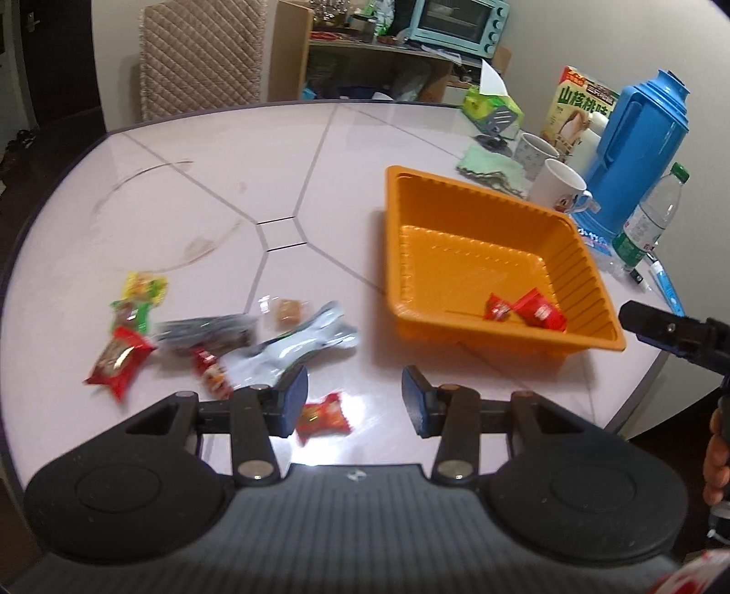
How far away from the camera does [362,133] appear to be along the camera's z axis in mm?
555

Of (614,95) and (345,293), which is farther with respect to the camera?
(614,95)

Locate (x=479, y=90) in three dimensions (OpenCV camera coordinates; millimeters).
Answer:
(279, -451, 642)

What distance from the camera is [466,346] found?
0.321 m

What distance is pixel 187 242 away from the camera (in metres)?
0.335

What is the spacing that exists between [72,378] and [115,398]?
0.182ft

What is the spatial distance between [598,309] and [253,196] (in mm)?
434

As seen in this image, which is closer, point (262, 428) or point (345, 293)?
point (262, 428)

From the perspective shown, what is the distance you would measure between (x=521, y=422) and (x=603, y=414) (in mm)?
346

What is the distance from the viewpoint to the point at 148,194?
37.1 cm

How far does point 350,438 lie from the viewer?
248 mm

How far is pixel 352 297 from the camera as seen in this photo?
13.10 inches

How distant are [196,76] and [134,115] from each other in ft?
1.369

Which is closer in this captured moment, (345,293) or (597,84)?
(345,293)

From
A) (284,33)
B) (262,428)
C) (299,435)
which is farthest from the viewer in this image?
(284,33)

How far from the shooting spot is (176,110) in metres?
0.934

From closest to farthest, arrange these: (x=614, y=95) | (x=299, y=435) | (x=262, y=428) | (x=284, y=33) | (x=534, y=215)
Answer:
(x=262, y=428) < (x=299, y=435) < (x=534, y=215) < (x=614, y=95) < (x=284, y=33)

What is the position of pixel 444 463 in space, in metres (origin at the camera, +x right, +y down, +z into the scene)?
(0.018, 0.036, 0.062)

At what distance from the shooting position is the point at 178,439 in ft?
0.224

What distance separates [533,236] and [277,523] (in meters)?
0.459

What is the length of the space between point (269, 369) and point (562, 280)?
36.4 centimetres

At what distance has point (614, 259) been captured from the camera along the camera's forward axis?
0.436m

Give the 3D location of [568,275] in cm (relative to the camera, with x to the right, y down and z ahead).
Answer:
(27.0, -1.7, 37.4)
